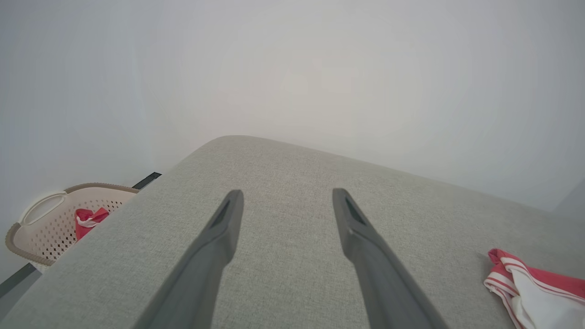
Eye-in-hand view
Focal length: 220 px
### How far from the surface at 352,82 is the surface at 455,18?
It's about 248 mm.

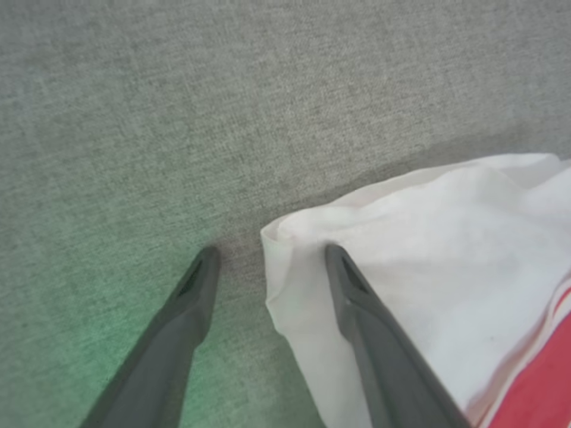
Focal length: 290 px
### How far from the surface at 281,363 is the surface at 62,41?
It's about 135 mm.

